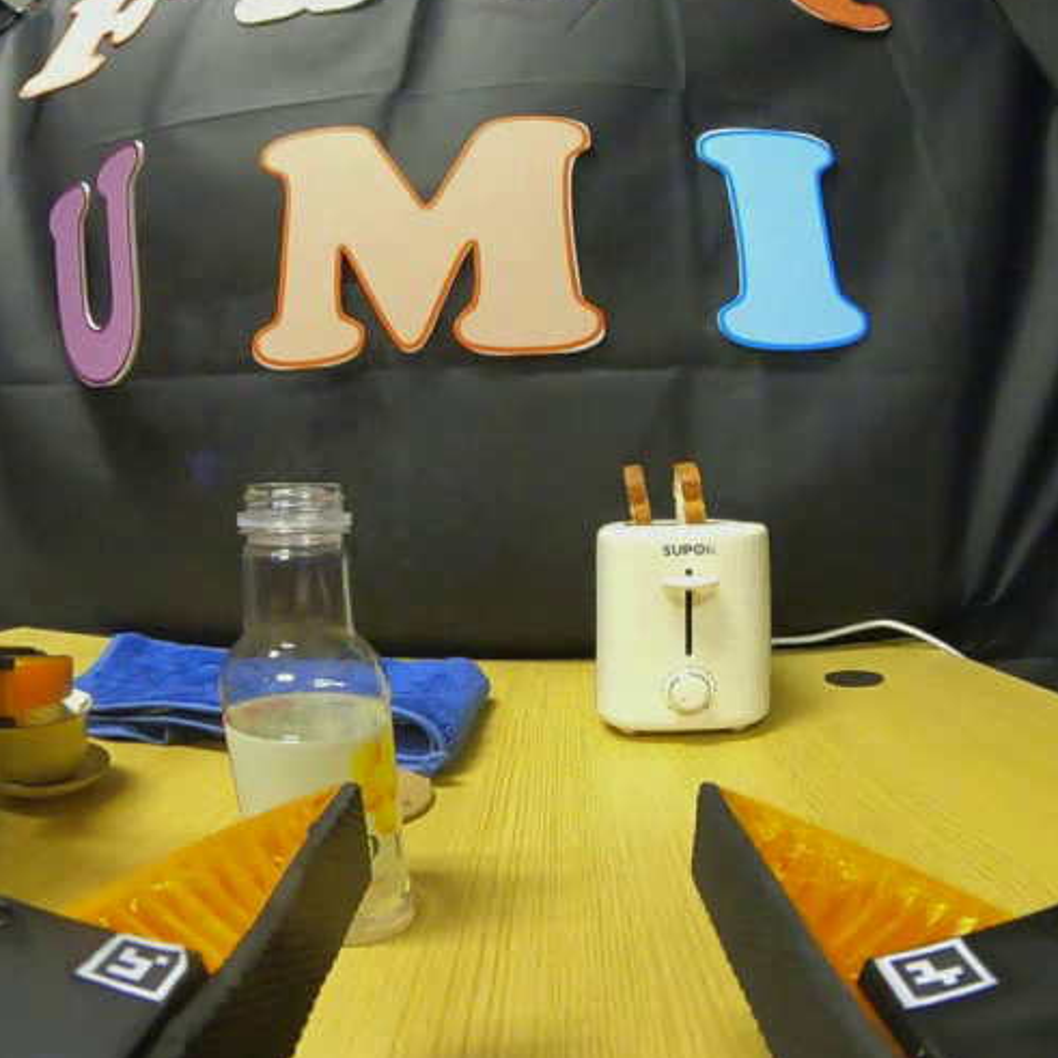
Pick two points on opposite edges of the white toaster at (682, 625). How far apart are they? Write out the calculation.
Physical size ≈ 11.8 cm
Edges: (597, 625), (770, 625)
Size in pixels = 770 − 597 = 173 px
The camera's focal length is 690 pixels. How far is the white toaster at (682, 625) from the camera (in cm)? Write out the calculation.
Depth = focal length × physical size / size in pixels = 690 × 11.8 / 173 = 47.1 cm
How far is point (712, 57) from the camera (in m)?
0.654
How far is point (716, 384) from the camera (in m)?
0.659
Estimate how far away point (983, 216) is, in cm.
61.2
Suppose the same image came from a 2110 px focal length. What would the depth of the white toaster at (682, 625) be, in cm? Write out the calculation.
Depth = focal length × physical size / size in pixels = 2110 × 11.8 / 173 = 143.9 cm
